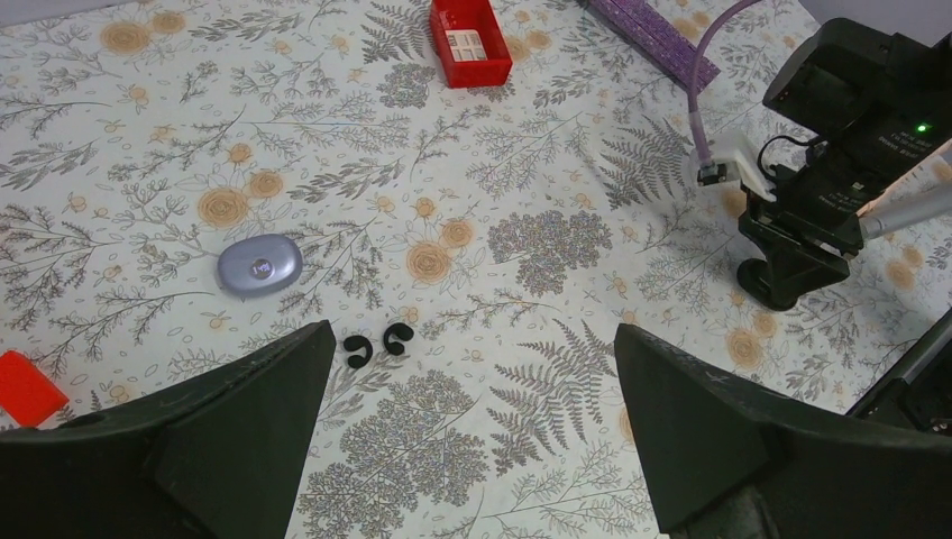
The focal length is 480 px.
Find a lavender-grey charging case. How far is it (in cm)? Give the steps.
Pixel: (263, 263)
Endpoints: (252, 237), (266, 293)
Size in the image = √((266 - 252)² + (293 - 237)²) = 58 px
Actual size ≈ 4.7 cm
Depth = focal length × actual size / size in the image = 480 × 4.7 / 58 = 38.9 cm
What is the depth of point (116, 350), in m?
0.355
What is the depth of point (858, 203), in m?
0.391
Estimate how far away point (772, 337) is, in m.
0.495
